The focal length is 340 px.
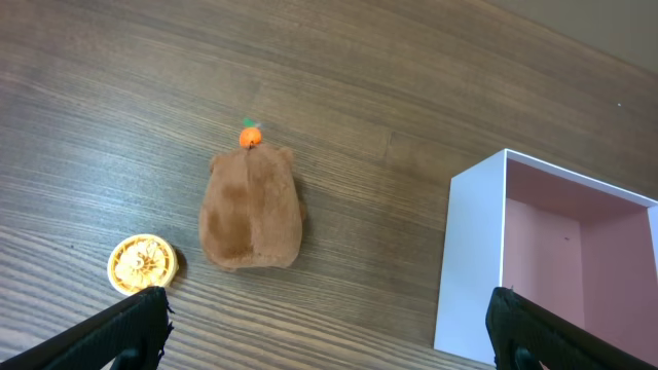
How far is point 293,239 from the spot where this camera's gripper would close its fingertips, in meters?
0.18

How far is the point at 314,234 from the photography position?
0.34 metres

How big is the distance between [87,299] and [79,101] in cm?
19.0

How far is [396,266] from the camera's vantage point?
13.72 inches

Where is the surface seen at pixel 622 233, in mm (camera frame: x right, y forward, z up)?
(320, 361, -52)

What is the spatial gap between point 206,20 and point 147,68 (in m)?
0.09

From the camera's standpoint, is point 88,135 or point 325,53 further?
point 325,53

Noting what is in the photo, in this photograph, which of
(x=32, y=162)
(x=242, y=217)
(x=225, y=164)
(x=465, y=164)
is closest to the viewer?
(x=242, y=217)

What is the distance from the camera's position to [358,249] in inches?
13.58

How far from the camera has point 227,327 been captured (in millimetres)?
295

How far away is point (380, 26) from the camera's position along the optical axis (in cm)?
44.6

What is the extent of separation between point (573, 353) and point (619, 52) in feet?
2.30

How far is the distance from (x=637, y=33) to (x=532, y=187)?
45.4cm

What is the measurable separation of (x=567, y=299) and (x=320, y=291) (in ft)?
0.95

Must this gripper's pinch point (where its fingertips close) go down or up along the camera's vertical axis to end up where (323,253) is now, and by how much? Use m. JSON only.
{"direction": "down", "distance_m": 0.034}

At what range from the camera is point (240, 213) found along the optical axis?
0.831ft

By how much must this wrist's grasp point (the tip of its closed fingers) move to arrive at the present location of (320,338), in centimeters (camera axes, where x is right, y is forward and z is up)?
(-0.8, 21.5, -10.9)

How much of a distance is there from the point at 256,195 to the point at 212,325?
0.426 ft

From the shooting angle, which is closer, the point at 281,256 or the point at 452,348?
the point at 281,256

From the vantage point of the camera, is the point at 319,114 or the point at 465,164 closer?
the point at 319,114

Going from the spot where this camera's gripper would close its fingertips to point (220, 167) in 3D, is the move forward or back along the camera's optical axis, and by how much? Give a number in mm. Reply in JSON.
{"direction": "forward", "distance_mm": 183}

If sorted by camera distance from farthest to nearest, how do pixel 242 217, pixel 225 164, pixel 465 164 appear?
1. pixel 465 164
2. pixel 225 164
3. pixel 242 217

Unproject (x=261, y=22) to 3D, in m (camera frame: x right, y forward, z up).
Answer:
(-0.083, 0.404, 0.199)

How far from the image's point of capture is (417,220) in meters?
0.37

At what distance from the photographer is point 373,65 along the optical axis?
423 mm

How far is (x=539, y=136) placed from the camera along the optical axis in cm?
45.3

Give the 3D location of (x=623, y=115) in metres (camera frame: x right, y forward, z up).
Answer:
(0.450, 0.506, 0.108)
